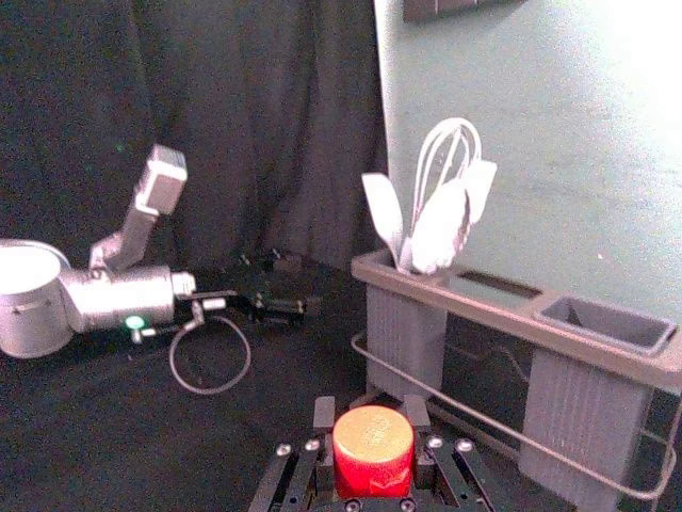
The z-distance from the camera to the spot at (315, 92) is 36.9 in.
The z-distance from the camera to the spot at (264, 340) is 21.8 in.
The z-distance from the camera to the spot at (307, 299) is 17.6 in.
The z-distance from the camera to the spot at (266, 334) is 22.4 in.
